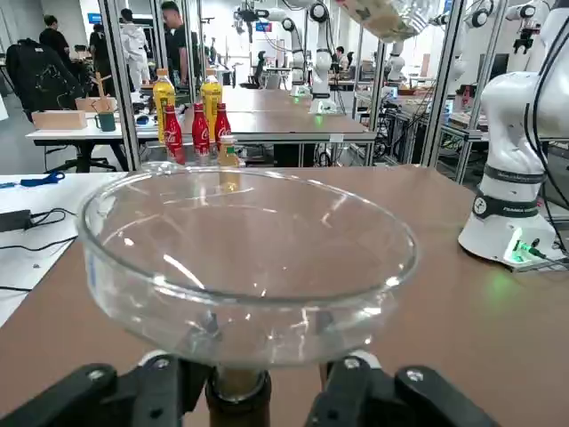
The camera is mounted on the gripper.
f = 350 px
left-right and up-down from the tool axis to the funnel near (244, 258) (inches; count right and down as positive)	(-1, -1)
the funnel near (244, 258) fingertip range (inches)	2
